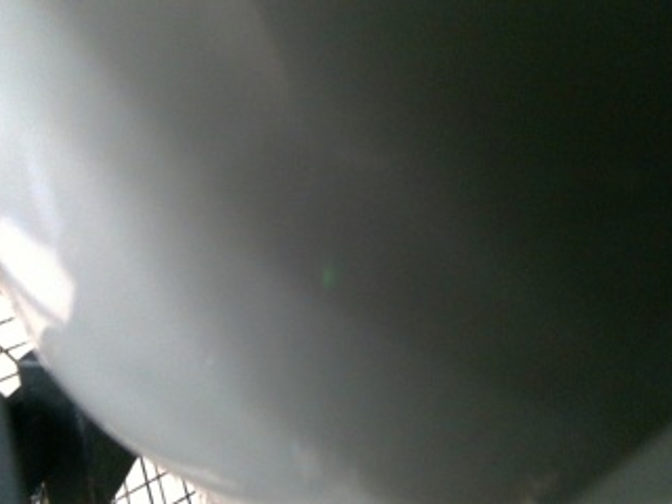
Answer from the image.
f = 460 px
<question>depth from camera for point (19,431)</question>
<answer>roughly 6.4 cm</answer>
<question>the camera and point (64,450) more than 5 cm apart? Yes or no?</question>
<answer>yes</answer>
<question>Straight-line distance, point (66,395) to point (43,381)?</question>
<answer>roughly 0.4 cm</answer>
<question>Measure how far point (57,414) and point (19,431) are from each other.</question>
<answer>roughly 0.5 cm</answer>
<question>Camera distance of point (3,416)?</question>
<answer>roughly 6.3 cm</answer>
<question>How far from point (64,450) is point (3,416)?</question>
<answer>roughly 1.0 cm</answer>
